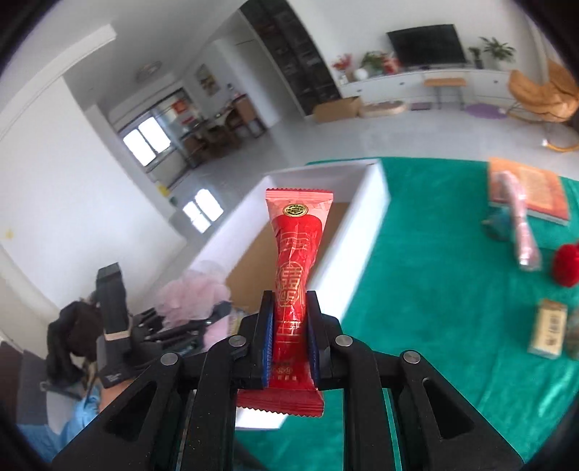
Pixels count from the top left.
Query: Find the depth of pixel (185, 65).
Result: Estimated at 3.52 m.
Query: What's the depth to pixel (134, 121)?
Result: Close to 3.70 m.
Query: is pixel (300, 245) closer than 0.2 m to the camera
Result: yep
